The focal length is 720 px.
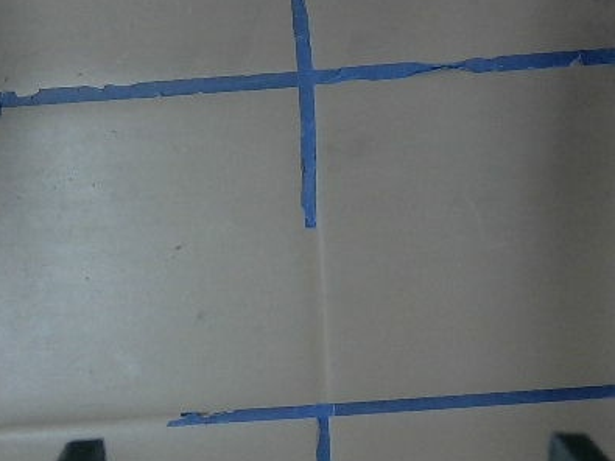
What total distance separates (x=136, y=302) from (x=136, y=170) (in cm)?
9.4

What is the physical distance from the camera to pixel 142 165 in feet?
1.561

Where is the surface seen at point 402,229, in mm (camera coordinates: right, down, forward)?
(65, -1, 497)

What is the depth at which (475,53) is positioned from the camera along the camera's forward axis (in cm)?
46.7

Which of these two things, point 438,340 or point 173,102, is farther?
point 438,340

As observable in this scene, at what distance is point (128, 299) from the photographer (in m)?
0.501

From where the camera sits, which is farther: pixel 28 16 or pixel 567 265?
pixel 567 265

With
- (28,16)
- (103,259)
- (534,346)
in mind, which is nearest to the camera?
(28,16)

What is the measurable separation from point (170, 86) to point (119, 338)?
18.2cm

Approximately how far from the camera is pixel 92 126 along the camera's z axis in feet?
1.532

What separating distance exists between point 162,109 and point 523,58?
23.8 centimetres

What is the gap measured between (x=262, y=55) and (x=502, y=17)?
0.156 meters

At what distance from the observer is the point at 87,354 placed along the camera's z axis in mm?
510

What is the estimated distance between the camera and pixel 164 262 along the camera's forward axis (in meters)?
0.495

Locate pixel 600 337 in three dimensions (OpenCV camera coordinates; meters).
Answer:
(0.207, 0.075, 0.525)

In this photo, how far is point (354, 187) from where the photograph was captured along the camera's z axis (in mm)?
487

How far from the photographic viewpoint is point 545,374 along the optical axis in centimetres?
53.1

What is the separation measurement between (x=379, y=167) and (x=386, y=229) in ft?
0.144

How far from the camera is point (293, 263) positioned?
0.500m

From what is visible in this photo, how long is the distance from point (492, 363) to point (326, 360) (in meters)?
0.119

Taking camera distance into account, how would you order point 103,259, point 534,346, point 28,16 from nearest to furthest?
point 28,16, point 103,259, point 534,346

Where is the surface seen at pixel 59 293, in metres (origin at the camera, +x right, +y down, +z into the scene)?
(-0.172, 0.044, 0.497)

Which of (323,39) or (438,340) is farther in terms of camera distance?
(438,340)
